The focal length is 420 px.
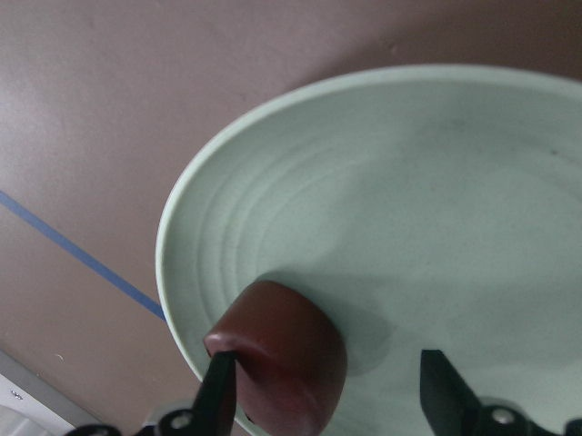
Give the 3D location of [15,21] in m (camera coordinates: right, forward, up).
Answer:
(-0.104, 0.155, 0.073)

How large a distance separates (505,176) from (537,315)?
0.051 meters

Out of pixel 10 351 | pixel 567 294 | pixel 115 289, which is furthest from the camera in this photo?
pixel 10 351

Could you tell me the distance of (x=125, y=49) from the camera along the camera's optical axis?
0.144 metres

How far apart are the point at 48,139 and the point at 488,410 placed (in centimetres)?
19.3

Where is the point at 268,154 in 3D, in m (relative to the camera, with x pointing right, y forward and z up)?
(-0.008, 0.132, 0.020)

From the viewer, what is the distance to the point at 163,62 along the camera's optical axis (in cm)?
14.0

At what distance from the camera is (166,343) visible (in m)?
0.235

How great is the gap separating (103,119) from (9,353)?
26.8cm

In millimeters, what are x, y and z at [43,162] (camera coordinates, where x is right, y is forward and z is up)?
(-115, 191, 25)

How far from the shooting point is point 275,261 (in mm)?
164

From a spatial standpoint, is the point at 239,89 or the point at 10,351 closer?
the point at 239,89

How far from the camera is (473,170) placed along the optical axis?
11.8 cm

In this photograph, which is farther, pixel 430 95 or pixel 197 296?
pixel 197 296

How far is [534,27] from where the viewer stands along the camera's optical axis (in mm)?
98

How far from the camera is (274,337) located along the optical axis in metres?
0.145

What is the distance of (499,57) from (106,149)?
0.476 ft

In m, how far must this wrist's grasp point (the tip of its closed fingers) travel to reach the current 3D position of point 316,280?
0.034

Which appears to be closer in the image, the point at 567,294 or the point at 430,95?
the point at 430,95

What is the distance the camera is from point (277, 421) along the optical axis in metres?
0.157

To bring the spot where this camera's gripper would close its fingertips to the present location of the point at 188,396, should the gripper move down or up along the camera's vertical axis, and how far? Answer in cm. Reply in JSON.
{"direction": "down", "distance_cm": 5.2}

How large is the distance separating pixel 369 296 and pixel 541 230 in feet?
0.203

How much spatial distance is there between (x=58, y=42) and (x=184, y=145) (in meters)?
0.058

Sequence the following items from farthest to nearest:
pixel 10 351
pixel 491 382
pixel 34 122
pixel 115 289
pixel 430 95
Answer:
pixel 10 351 → pixel 115 289 → pixel 34 122 → pixel 491 382 → pixel 430 95

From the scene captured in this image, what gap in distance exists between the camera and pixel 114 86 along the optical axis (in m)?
0.154

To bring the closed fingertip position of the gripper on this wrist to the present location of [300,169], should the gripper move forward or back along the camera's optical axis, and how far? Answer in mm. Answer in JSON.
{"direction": "back", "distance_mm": 24}

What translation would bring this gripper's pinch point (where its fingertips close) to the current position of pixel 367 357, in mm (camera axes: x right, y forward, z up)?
(18, 14, 0)
